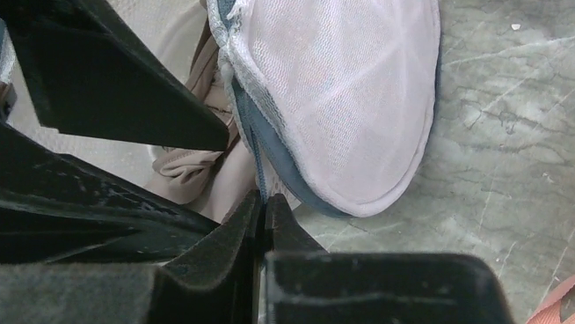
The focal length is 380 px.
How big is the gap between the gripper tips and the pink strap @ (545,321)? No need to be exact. 17 cm.
